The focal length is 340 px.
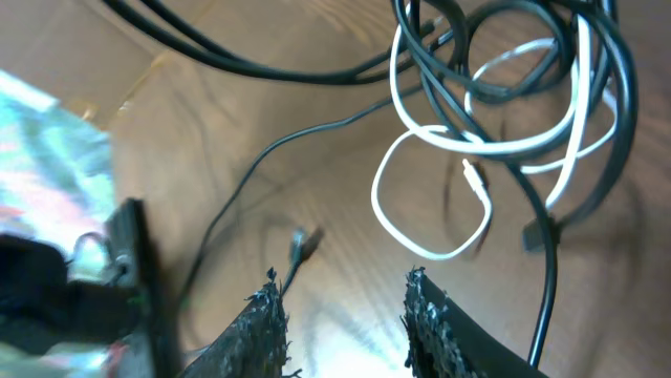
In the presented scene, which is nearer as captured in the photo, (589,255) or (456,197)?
(589,255)

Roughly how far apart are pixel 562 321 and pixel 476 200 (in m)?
0.092

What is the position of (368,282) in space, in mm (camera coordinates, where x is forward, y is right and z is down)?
(269, 28, 75)

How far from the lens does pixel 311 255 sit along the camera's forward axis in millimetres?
310

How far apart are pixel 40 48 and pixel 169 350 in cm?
65.0

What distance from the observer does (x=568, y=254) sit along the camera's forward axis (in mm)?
206

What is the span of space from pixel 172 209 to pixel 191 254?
9.9 cm

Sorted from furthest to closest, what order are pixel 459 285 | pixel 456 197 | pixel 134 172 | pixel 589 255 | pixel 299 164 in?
pixel 134 172 → pixel 299 164 → pixel 456 197 → pixel 459 285 → pixel 589 255

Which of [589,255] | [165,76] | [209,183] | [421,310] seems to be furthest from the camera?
[165,76]

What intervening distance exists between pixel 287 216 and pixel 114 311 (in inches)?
8.08

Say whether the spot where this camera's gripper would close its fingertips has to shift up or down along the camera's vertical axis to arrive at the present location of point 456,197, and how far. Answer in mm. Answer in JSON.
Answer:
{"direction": "up", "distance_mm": 27}

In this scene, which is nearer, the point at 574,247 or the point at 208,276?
the point at 574,247

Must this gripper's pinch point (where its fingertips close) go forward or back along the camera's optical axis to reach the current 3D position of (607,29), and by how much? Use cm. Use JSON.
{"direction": "forward", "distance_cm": 3.3}

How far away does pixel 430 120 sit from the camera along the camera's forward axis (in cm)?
30.1

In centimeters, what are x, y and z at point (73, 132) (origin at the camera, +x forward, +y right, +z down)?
(75.5, -58.0, -12.3)

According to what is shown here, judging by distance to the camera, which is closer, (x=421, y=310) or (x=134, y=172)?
(x=421, y=310)

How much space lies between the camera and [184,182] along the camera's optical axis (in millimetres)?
488

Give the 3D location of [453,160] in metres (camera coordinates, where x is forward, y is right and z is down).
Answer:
(0.273, 0.097, -0.022)

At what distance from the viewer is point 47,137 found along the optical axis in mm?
736

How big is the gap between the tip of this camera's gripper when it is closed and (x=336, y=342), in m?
0.189

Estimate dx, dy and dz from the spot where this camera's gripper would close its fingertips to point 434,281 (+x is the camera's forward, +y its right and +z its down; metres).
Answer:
(0.147, 0.073, 0.032)

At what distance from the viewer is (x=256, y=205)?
14.99 inches

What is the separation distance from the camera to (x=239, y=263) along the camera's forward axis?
1.174ft

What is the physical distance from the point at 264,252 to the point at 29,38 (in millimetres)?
668

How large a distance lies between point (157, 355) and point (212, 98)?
375 mm

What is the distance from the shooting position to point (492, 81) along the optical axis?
0.283 m

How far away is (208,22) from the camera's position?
702 mm
